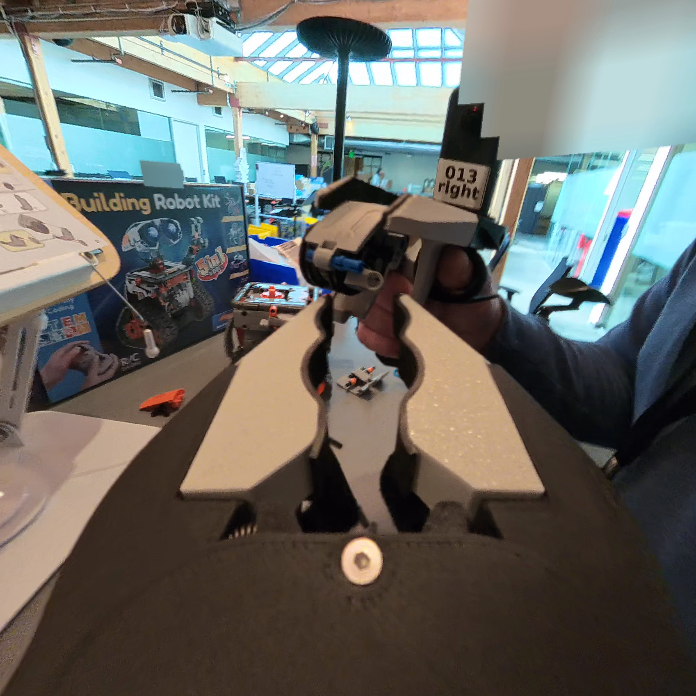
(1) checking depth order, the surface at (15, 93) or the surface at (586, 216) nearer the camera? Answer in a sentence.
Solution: Checking the surface at (15, 93) against the surface at (586, 216), the one with less depth is the surface at (586, 216).
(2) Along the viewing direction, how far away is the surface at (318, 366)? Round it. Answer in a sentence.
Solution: Looking through the camera, the surface at (318, 366) is about 0.1 m away.
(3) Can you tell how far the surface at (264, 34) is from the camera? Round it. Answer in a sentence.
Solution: The surface at (264, 34) lies at roughly 4.5 m from the camera.
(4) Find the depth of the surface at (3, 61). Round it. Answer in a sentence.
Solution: Seen from the camera, the surface at (3, 61) lies at a depth of 4.9 m.
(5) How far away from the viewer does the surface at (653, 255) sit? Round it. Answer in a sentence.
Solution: The surface at (653, 255) sits 3.1 m from the camera.
